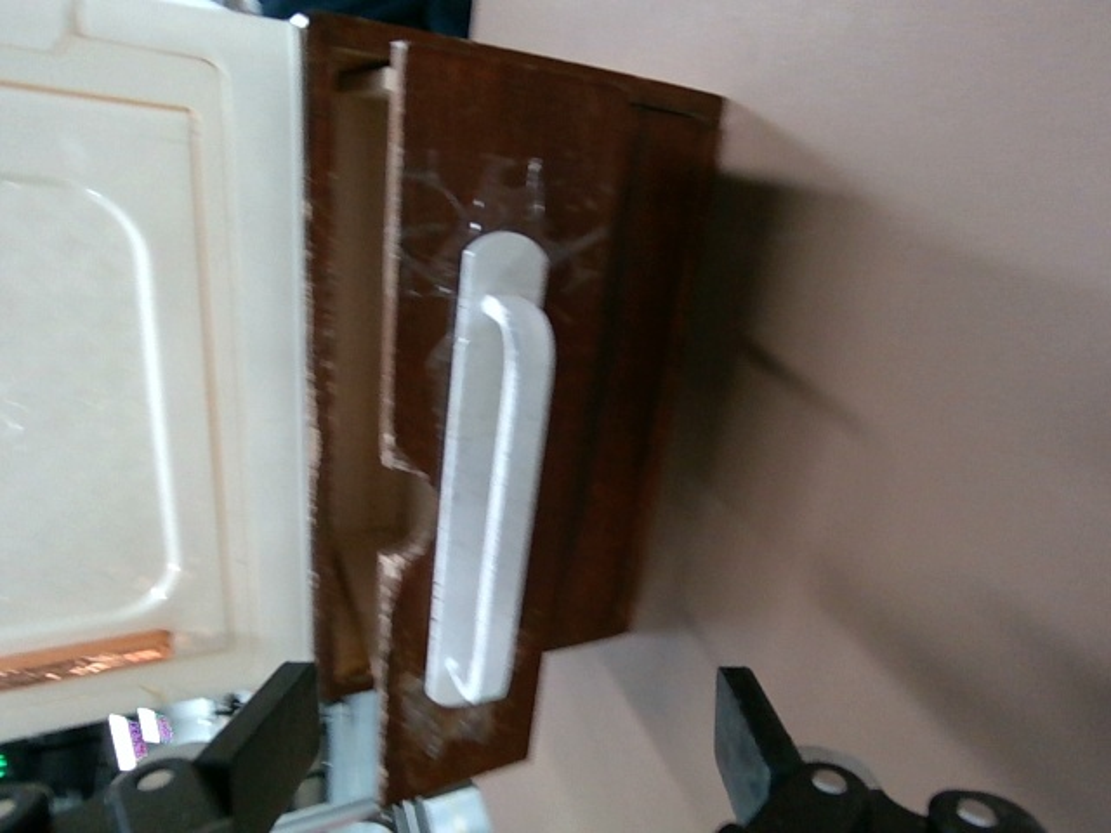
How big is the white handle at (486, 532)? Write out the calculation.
True size ≈ 18.6 cm
Opposite edges: (471, 704), (514, 234)
Apparent size = sqrt((514 - 471)^2 + (704 - 234)^2) = 472 px
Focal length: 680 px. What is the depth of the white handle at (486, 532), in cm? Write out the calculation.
Distance = focal length * true size / apparent size = 680 * 18.6 / 472 = 26.8 cm
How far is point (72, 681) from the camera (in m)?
0.34
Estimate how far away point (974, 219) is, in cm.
23.7
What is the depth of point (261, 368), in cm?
33.4
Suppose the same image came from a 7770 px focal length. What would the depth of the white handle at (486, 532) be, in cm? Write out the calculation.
Distance = focal length * true size / apparent size = 7770 * 18.6 / 472 = 306.2 cm
